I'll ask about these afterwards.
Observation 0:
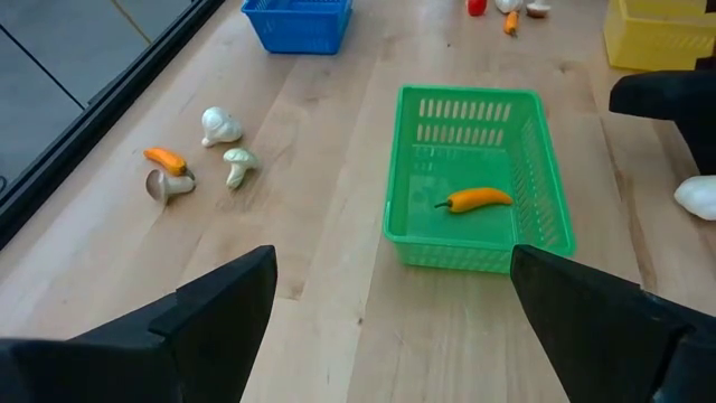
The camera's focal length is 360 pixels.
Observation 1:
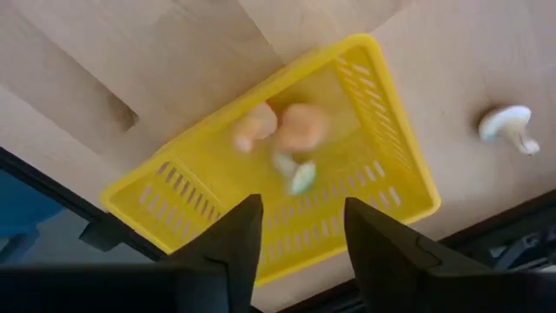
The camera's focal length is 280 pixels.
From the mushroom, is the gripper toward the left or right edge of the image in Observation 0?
right
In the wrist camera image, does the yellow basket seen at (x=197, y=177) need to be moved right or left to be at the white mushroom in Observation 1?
right
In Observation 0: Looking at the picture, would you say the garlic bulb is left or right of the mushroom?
right
